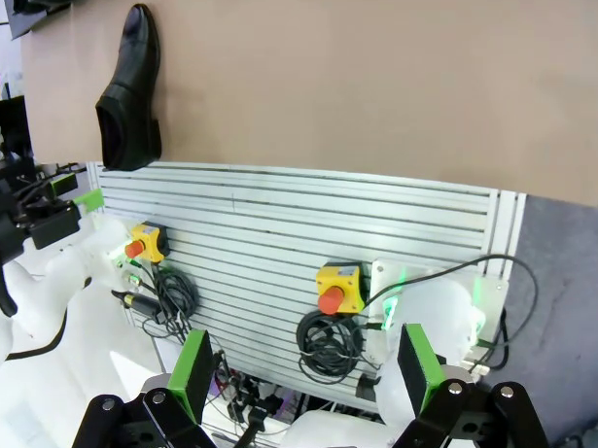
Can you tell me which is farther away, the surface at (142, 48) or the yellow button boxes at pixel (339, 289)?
the yellow button boxes at pixel (339, 289)
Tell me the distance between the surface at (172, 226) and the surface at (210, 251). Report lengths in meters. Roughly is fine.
around 0.12 m
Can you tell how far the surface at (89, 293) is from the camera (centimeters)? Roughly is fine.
around 100 cm
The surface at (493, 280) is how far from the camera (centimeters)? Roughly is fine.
around 52 cm
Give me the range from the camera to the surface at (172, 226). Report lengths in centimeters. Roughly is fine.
around 81 cm
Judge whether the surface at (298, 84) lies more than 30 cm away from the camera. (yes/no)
yes
